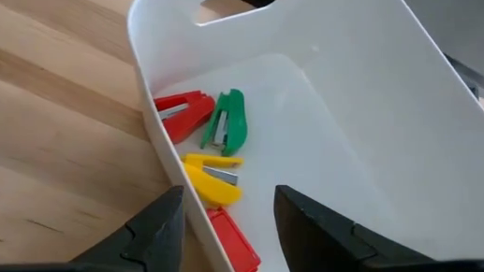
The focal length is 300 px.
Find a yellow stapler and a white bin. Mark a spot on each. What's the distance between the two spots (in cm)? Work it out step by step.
Yellow stapler: pixel (214, 181), depth ≈ 16.9 cm
White bin: pixel (373, 135), depth ≈ 19.8 cm
Gap across the image ≈ 10.8 cm
Depth gap = 19.8 - 16.9 = 2.9 cm
Total distance = sqrt(gap across the image^2 + depth gap^2) = sqrt(10.8^2 + 2.9^2) = 11.2 cm
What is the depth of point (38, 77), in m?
0.175
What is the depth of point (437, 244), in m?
0.183
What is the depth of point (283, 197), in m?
0.096
